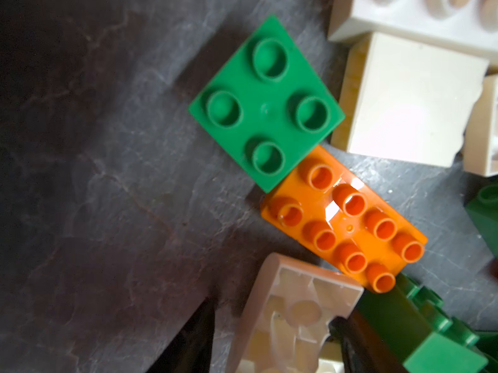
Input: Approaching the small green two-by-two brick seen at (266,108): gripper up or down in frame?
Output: Up
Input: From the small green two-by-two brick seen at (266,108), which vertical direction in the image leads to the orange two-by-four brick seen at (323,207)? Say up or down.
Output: Down
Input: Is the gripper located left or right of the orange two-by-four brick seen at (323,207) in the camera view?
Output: Left
